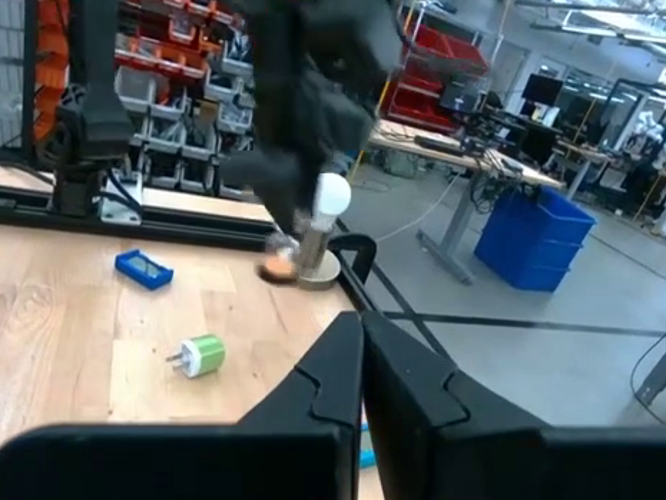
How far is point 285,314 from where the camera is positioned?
0.57 m

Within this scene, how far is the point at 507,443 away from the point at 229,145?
2300mm

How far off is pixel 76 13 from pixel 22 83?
2.17 m

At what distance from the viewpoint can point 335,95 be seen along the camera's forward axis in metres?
0.40

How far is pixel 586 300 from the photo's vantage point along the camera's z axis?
3.41 meters

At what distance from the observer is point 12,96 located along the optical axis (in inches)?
89.68

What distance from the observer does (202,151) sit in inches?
85.45

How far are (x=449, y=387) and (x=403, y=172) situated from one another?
5173 millimetres

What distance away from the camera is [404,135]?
2639mm

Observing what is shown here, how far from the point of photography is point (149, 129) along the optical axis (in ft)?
6.69

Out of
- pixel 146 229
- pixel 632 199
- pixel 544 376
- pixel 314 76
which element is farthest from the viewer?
pixel 632 199

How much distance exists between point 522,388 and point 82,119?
215.8 centimetres

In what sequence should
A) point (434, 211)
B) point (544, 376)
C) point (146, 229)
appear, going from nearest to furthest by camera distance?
point (146, 229) < point (544, 376) < point (434, 211)

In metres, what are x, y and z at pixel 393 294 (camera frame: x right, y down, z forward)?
(0.333, 0.249, 2.614)

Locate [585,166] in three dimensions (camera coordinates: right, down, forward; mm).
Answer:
(2691, -889, 5050)

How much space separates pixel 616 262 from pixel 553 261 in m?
1.75

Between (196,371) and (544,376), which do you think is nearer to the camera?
(196,371)

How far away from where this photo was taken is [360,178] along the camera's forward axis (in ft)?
14.87

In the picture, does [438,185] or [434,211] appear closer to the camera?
[434,211]

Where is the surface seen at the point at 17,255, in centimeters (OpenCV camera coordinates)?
(-36.0, 0.7, 50.8)

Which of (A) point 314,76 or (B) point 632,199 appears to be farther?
(B) point 632,199

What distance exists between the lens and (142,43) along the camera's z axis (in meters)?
1.96

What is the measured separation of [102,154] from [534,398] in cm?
212.3
